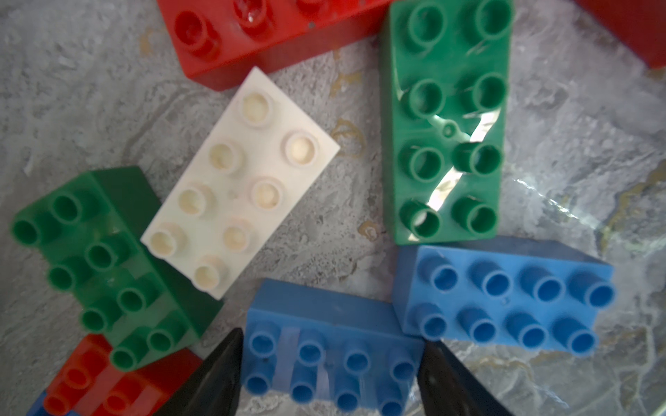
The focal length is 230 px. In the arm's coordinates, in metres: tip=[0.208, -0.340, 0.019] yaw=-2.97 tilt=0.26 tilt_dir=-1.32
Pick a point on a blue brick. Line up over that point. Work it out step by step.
Blue brick: pixel (316, 313)
Going straight down, the gripper lands at: (330, 336)
Gap right in the picture ≈ -0.005 m
Gap up in the picture ≈ 0.016 m
Picture right, in the arm's axes = (cos(yaw), sin(yaw)) = (cos(-2.97), sin(-2.97)) = (-0.985, -0.171)
Picture up, in the arm's axes = (-sin(yaw), cos(yaw)) = (0.171, -0.985)
Move = gap right * picture right + gap up * picture up = -0.005 * (-0.985, -0.171) + 0.016 * (0.171, -0.985) = (0.008, -0.015) m
Goal = tip + move = (0.208, -0.340) + (0.008, -0.015) = (0.216, -0.355) m
Length of the move = sqrt(0.008^2 + (-0.015)^2) = 0.017 m
Lined up before the move (within 0.02 m)? 0.017 < 0.02, so yes
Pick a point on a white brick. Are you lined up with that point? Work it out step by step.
White brick: pixel (237, 180)
Going straight down, the gripper lands at: (330, 336)
Gap right in the picture ≈ -0.028 m
Gap up in the picture ≈ 0.062 m
Picture right, in the arm's axes = (cos(yaw), sin(yaw)) = (cos(-2.97), sin(-2.97)) = (-0.985, -0.171)
Picture up, in the arm's axes = (-sin(yaw), cos(yaw)) = (0.171, -0.985)
Move = gap right * picture right + gap up * picture up = -0.028 * (-0.985, -0.171) + 0.062 * (0.171, -0.985) = (0.038, -0.056) m
Goal = tip + move = (0.208, -0.340) + (0.038, -0.056) = (0.246, -0.396) m
Length of the move = sqrt(0.038^2 + (-0.056)^2) = 0.068 m
Lined up (within 0.02 m)? 0.068 >= 0.02, so no
